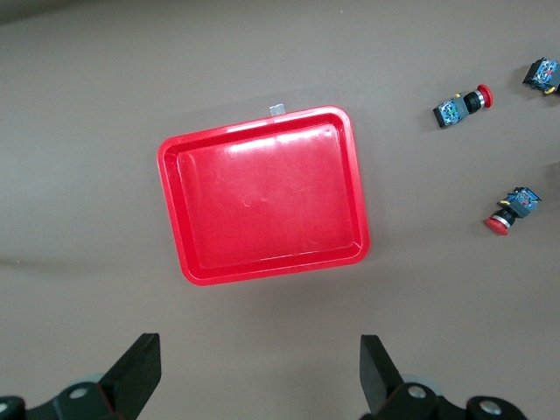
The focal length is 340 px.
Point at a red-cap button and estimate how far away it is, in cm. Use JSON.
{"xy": [499, 227], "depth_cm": 54.0}
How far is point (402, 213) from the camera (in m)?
0.576
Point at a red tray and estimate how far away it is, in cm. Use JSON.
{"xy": [265, 197], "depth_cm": 59.4}
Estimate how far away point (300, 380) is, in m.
0.636
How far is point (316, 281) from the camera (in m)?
0.607
